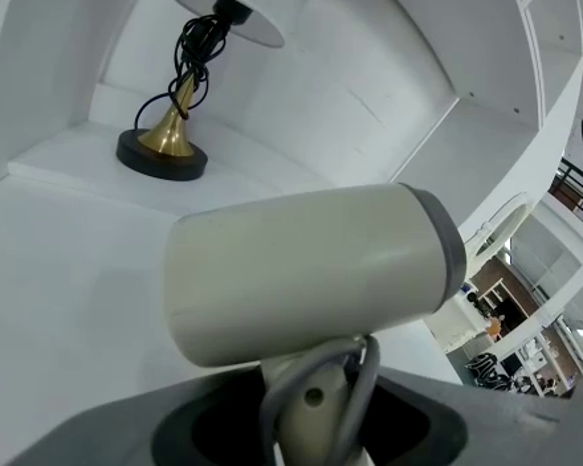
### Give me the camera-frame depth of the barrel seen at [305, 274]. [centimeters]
Approximately 6.3 centimeters.

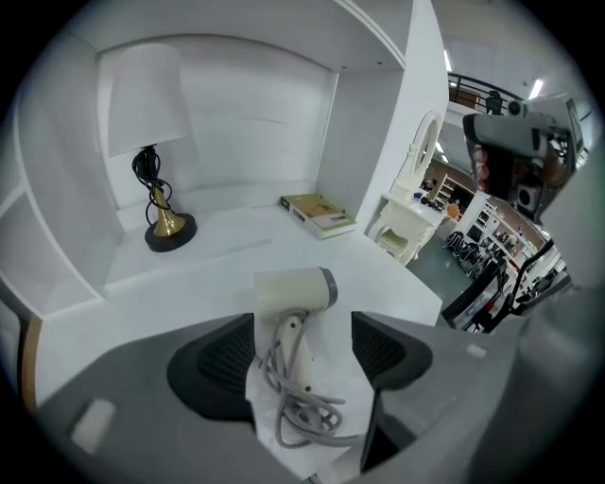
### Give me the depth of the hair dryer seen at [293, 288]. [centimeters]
Approximately 18.4 centimeters.

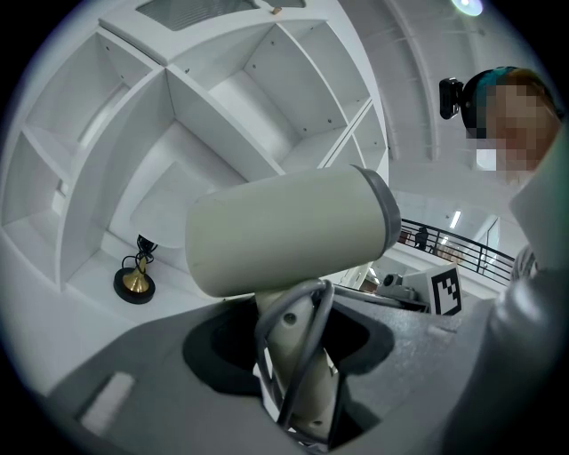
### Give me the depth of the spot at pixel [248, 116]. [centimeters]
Approximately 39.1 centimeters.

